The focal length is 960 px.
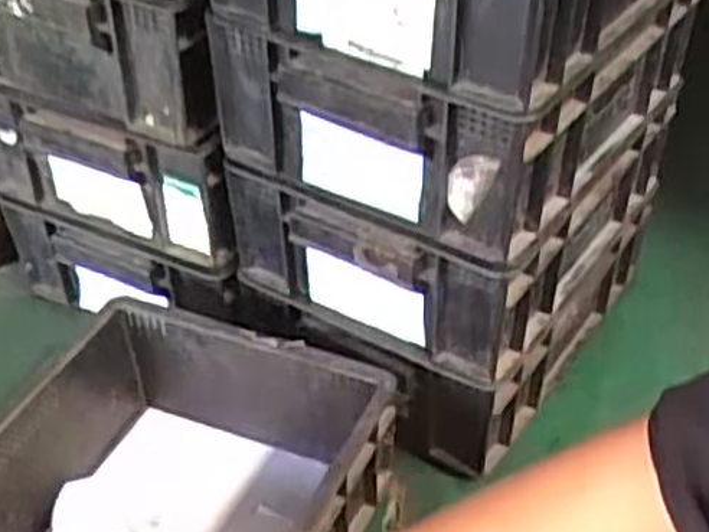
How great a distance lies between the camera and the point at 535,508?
1.146ft

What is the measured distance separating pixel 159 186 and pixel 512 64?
0.31 metres

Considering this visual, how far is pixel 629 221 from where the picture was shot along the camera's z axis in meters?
0.89

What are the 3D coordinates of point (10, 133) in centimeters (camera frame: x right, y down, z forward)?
(-28.6, -11.0, 83.9)

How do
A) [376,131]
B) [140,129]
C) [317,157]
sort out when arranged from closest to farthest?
[376,131] < [317,157] < [140,129]

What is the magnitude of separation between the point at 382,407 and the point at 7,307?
0.49 meters

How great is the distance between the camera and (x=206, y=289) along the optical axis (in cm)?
82.3

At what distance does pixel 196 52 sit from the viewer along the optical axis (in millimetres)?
690

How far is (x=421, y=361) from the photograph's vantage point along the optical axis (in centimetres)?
72.0

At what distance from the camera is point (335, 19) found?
0.60 meters

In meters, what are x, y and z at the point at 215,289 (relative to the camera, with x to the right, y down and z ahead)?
(-0.115, 0.020, 0.818)

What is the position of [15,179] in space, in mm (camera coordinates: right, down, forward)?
(-295, -75, 875)

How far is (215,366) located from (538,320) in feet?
0.84

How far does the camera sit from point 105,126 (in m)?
0.76

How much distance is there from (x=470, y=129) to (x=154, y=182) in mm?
295

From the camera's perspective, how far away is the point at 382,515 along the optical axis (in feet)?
2.45

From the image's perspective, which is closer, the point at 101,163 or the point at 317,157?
the point at 317,157

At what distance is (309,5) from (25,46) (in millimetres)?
278

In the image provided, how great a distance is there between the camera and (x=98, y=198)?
834 millimetres

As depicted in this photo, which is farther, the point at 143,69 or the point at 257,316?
the point at 257,316

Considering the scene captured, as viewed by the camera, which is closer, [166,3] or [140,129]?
[166,3]

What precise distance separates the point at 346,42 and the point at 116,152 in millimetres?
241

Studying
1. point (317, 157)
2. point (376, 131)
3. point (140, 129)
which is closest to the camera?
point (376, 131)
